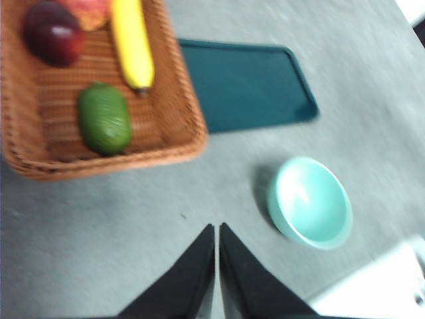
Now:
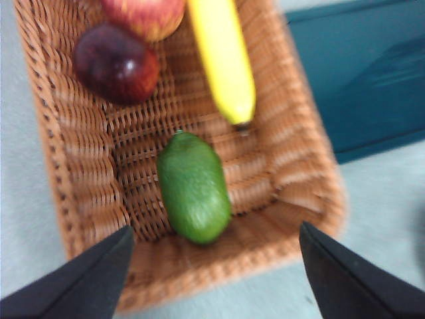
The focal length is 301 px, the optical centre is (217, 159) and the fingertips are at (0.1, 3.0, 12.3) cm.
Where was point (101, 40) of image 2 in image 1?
[48, 8]
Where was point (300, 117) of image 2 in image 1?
[181, 84]
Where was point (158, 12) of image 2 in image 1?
[92, 6]
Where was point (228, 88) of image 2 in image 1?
[135, 63]
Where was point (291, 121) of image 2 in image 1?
[175, 88]
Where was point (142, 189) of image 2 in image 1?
[61, 125]
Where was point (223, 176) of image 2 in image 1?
[127, 111]
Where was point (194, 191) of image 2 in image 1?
[107, 112]
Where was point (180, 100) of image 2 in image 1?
[98, 73]
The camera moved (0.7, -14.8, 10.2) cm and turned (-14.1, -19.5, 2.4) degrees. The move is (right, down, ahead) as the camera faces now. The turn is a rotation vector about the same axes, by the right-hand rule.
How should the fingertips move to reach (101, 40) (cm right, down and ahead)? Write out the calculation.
Match in image 1: (48, 8)
Lens distortion: small
Corrected for the turn = (48, 8) rotated by (14.1, 19.5, -2.4) degrees = (142, -65)
Parallax in y = -65 − 40 = -105 px
Pixels from centre = -65 − 159 = -224 px
Depth = (focal length × move down − pixels from centre × move ahead) ÷ parallax = (301 × (-14.8) − (-224) × 10.2) ÷ (-105) = (-4454.8 − (-2284.8)) ÷ (-105) = -2170 ÷ (-105) = 20.7 cm
Right of the camera = (x − centre x) × depth ÷ focal length = (101 − 217) × 20.7 ÷ 301 = -8.0 cm
Down from the camera = (y − centre y) × depth ÷ focal length = (40 − 159) × 20.7 ÷ 301 = -8.2 cm
Offset = (right, down, depth) − fingertips = (-8.0, -8.2, 20.7) − (0.1, 3.0, 12.3) = (-8.1, -11.2, 8.4) cm
Would closing now pinch that exact spot? no
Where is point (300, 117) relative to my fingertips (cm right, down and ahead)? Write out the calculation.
Match in image 1: (181, 84)
Lens distortion: small
Corrected for the turn = (181, 84) rotated by (14.1, 19.5, -2.4) degrees = (282, -5)
Parallax in y = -5 − 117 = -122 px
Pixels from centre = -5 − 159 = -164 px
Depth = (focal length × move down − pixels from centre × move ahead) ÷ parallax = (301 × (-14.8) − (-164) × 10.2) ÷ (-122) = (-4454.8 − (-1672.8)) ÷ (-122) = -2782 ÷ (-122) = 22.8 cm
Right of the camera = (x − centre x) × depth ÷ focal length = (300 − 217) × 22.8 ÷ 301 = 6.3 cm
Down from the camera = (y − centre y) × depth ÷ focal length = (117 − 159) × 22.8 ÷ 301 = -3.2 cm
Offset = (right, down, depth) − fingertips = (6.3, -3.2, 22.8) − (0.1, 3.0, 12.3) = (6.2, -6.2, 10.5) cm
Would closing now pinch that exact spot? no
